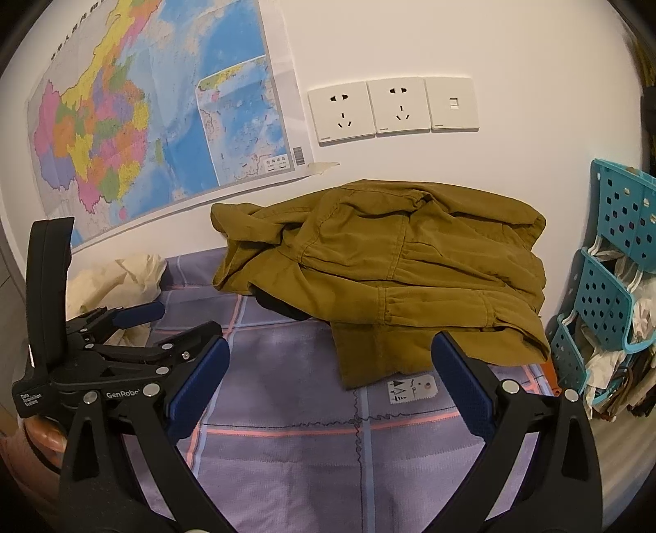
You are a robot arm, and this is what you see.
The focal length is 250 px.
Operator: Camera-to-spot at pixel (282, 140) range?
A) 0.07 meters
B) 0.32 meters
C) 0.15 meters
Robot: B
Operator: Between the spot at pixel (157, 248) and the spot at pixel (388, 178), what's the distance?
A) 0.44 meters
B) 0.70 meters
C) 1.10 meters
D) 1.75 meters
Robot: A
Operator: how far away is the spot at pixel (448, 88) from the camera in this shot
A) 0.55 meters
B) 0.12 meters
C) 0.26 meters
D) 0.06 meters
Robot: C
Operator: The spot at pixel (386, 359) — depth?
A) 0.21 meters
B) 0.05 meters
C) 0.10 meters
Robot: A
Operator: What distance separates the spot at pixel (280, 198) from the camera?
A) 0.37 meters
B) 0.73 meters
Robot: A
Operator: Which one's further back, the spot at pixel (417, 338) or the spot at pixel (157, 248)?
A) the spot at pixel (417, 338)
B) the spot at pixel (157, 248)
Robot: B
Operator: For this image, determine the depth of the spot at pixel (388, 178).
A) 0.34 meters
B) 0.21 meters
Robot: A
